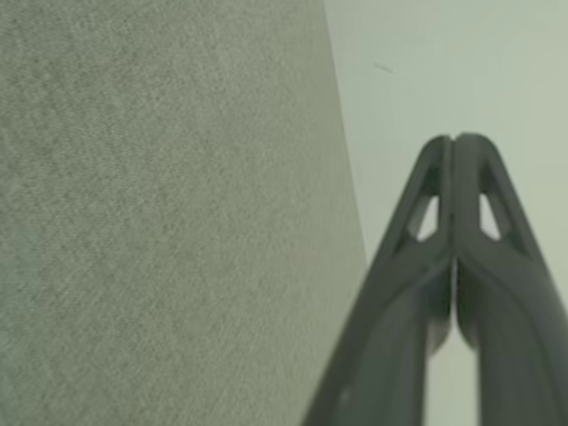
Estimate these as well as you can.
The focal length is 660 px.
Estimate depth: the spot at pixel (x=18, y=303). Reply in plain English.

Roughly 0.206 m from the viewpoint.

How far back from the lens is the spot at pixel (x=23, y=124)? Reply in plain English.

I'd say 0.205 m.

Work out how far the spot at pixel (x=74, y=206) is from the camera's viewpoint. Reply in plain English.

It's about 0.224 m away.

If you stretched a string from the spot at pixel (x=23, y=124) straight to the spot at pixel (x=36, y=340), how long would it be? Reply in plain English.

It's about 0.062 m.

